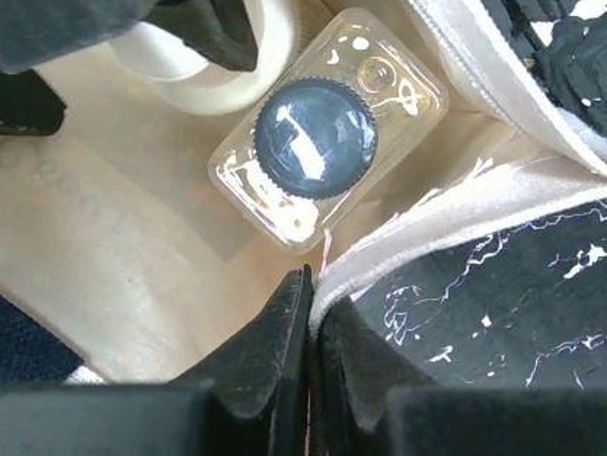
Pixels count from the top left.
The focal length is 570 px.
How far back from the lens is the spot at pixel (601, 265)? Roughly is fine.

About 324 mm.

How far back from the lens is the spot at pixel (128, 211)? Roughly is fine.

About 199 mm.

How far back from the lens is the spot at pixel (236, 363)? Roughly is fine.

About 89 mm.

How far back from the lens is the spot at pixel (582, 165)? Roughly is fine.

About 96 mm.

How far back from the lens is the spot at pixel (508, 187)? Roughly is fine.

About 104 mm.

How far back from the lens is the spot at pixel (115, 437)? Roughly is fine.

About 32 mm.

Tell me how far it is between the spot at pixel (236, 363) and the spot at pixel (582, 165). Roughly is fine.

About 67 mm.

